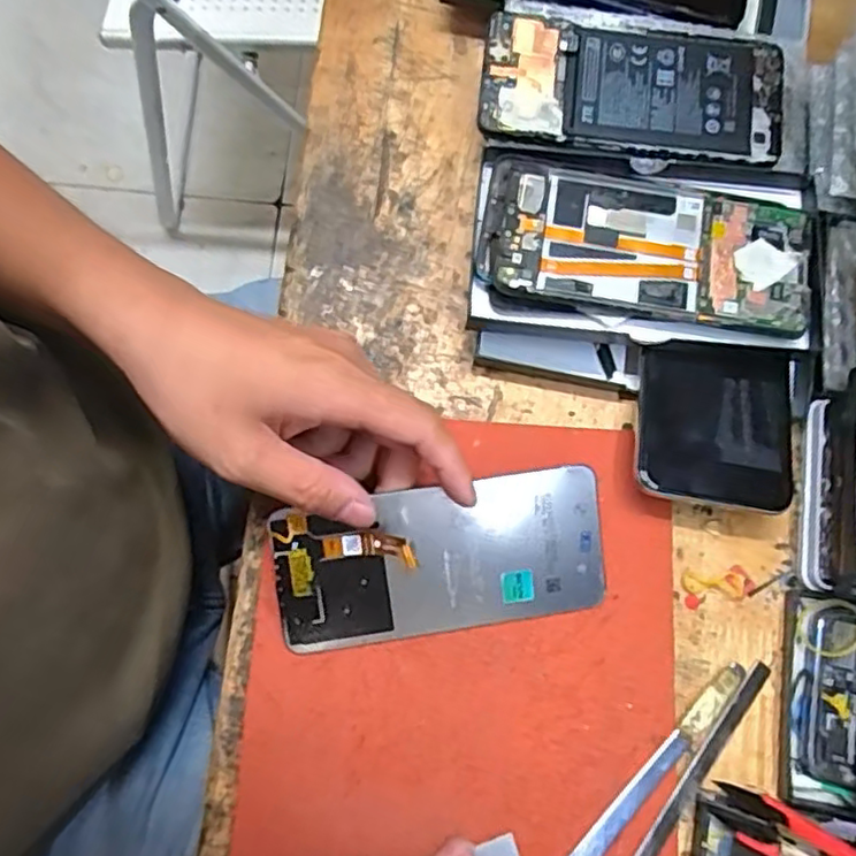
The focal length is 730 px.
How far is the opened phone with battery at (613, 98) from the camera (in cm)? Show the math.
Edges: (482, 72), (783, 107)
True size ≈ 16.5 cm
Apparent size = √((783 - 482)² + (107 - 72)²) = 303 px
Distance = focal length × true size / apparent size = 730 × 16.5 / 303 = 39.8 cm
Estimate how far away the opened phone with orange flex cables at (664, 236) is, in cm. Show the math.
Edges: (476, 219), (807, 278)
True size ≈ 17.4 cm
Apparent size = √((807 - 476)² + (278 - 219)²) = 336 px
Distance = focal length × true size / apparent size = 730 × 17.4 / 336 = 37.8 cm
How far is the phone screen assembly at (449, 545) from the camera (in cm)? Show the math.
Edges: (276, 584), (600, 534)
True size ≈ 15.5 cm
Apparent size = √((600 - 276)² + (584 - 534)²) = 328 px
Distance = focal length × true size / apparent size = 730 × 15.5 / 328 = 34.5 cm
